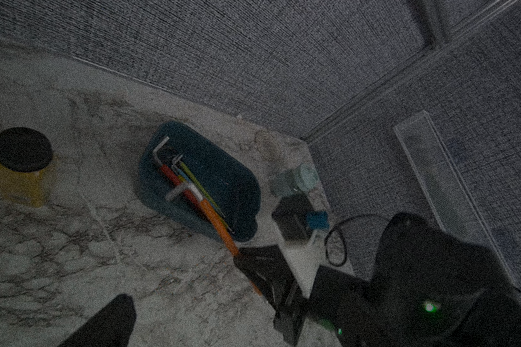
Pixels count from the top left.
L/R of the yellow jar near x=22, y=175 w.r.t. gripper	Left.
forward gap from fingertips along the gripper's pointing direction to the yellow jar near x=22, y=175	13.3 cm.
